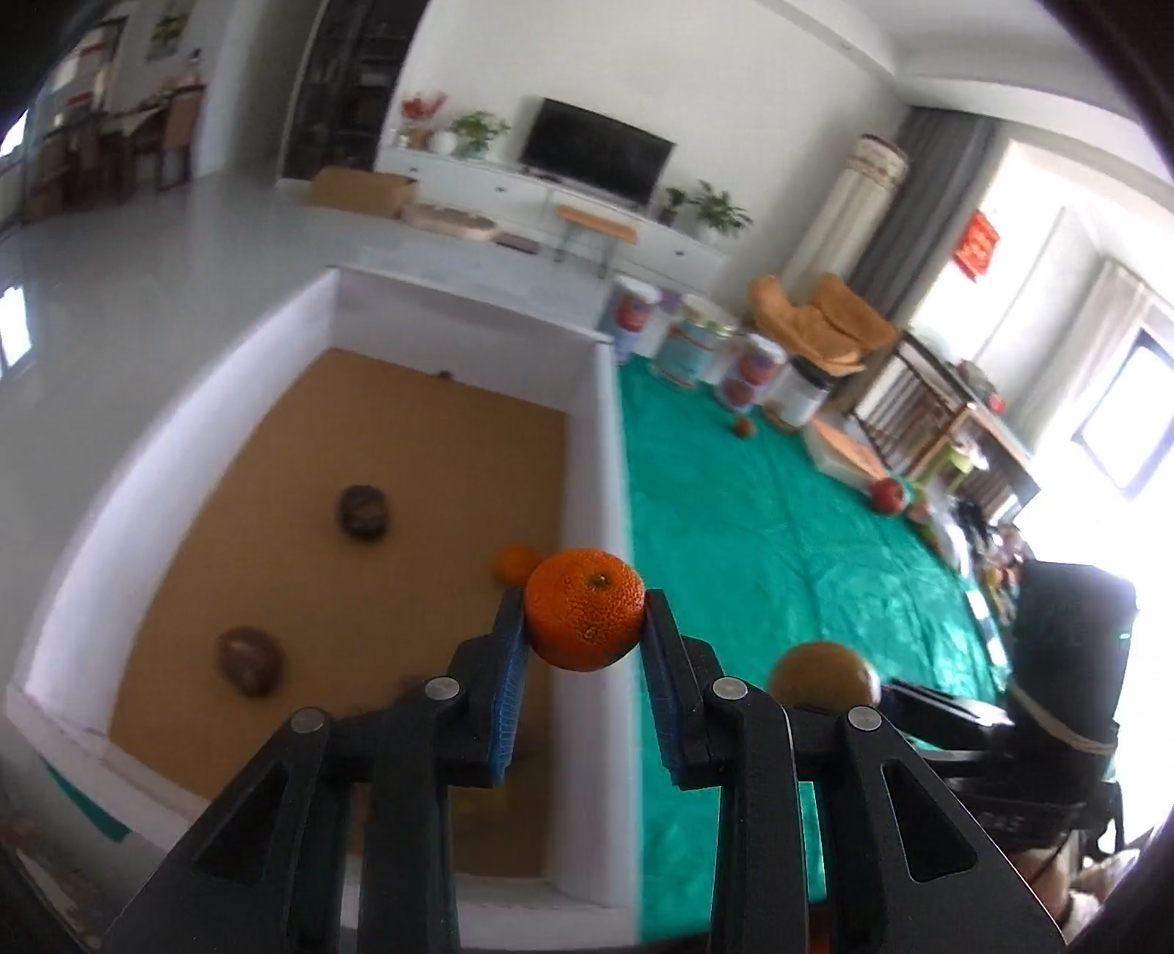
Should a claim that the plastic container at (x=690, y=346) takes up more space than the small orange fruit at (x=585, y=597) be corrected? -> no
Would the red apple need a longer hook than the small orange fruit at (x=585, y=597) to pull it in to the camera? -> yes
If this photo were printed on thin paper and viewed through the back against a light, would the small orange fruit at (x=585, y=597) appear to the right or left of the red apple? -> right
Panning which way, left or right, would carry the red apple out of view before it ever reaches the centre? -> left
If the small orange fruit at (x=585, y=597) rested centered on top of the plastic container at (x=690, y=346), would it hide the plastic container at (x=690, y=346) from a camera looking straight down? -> no
